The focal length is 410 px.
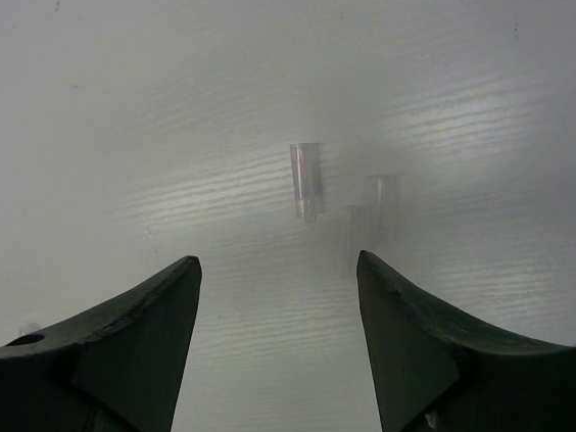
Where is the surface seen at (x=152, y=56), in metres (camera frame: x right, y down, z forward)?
(-0.080, -0.095, 0.238)

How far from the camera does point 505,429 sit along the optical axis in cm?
5.3

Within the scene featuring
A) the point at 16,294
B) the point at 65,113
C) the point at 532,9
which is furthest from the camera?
the point at 16,294

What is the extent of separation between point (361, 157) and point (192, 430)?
20.6 cm

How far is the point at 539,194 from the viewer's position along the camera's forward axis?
0.641 ft

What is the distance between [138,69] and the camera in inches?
9.52

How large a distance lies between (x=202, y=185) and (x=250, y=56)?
0.08 m

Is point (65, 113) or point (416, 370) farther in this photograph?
point (65, 113)

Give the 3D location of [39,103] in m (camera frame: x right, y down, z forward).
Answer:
(-0.163, -0.074, 0.263)

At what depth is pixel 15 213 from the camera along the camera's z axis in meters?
0.28

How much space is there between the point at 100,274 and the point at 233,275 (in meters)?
0.10

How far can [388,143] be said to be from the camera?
0.21m

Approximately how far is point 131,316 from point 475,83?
0.617 ft

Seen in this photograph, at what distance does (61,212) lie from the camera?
0.883ft

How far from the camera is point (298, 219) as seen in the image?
0.23 meters

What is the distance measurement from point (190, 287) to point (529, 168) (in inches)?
6.66

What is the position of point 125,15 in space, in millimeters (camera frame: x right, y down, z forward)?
(-98, -120, 239)

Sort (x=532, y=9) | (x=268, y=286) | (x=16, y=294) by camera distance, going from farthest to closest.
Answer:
(x=16, y=294), (x=268, y=286), (x=532, y=9)

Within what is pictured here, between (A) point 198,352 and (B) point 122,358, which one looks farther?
(A) point 198,352

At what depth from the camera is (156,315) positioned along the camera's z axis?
0.10 metres

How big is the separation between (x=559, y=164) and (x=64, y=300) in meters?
0.31

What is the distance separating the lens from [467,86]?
198 millimetres

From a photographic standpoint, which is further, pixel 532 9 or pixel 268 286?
pixel 268 286
